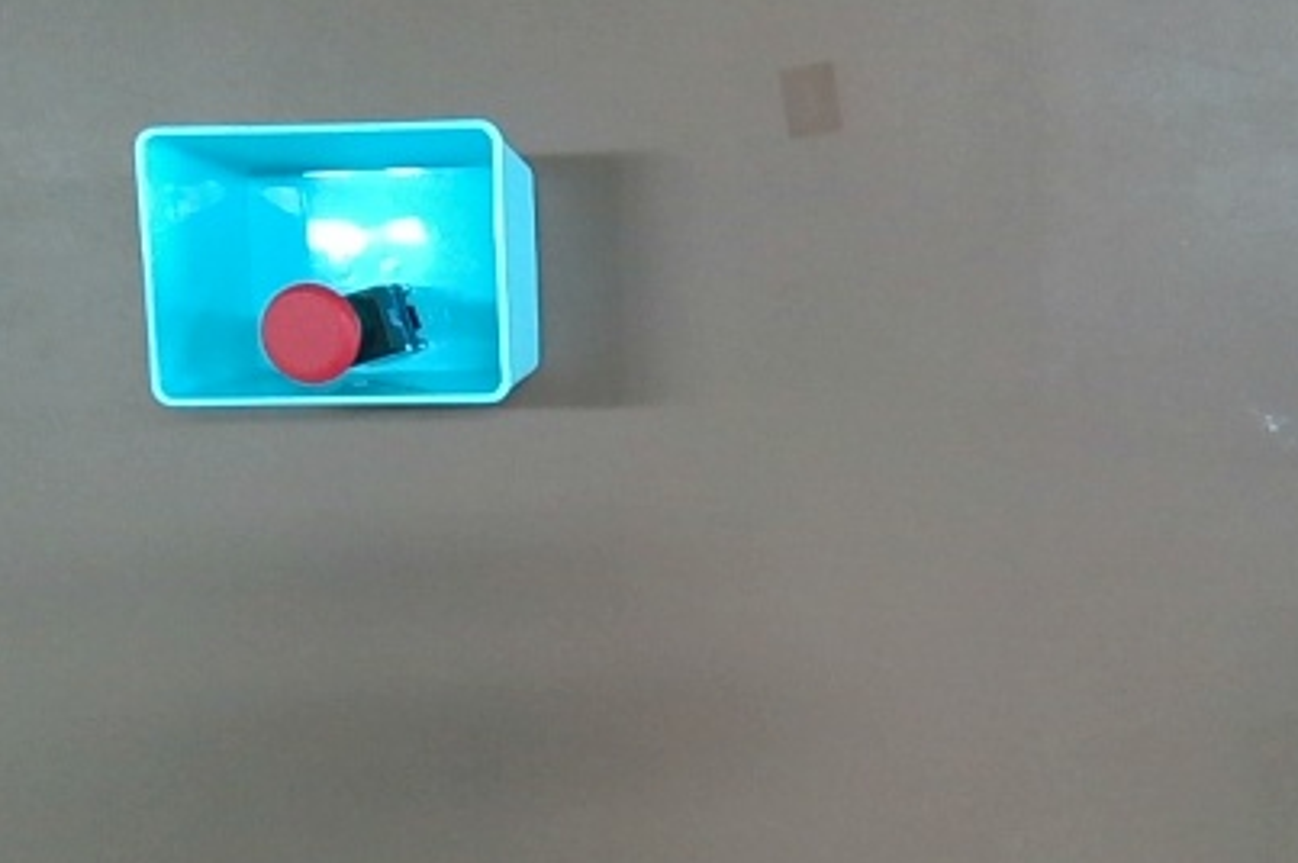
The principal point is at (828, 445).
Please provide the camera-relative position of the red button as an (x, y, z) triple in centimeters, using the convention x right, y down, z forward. (-19.8, -4.5, 47.3)
